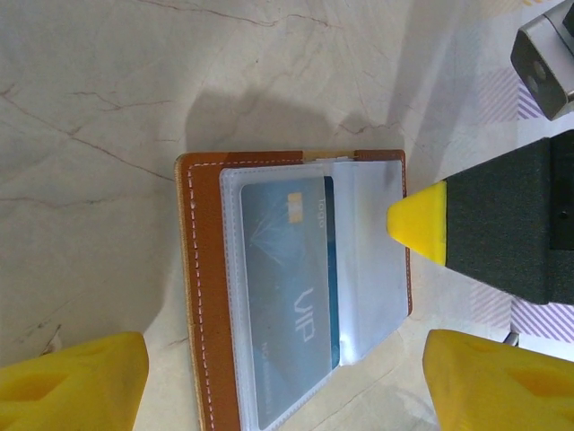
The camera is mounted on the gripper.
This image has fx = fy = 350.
> At what distance from the camera does the point at (133, 338) appear in cm? A rough figure will do. Digits only.
9
> At what distance from the camera does the point at (17, 77) appear in cm? A rough figure will do. Digits only.
8
> At what distance from the camera does the point at (249, 99) appear in cm? A rough figure will do. Digits only.
13
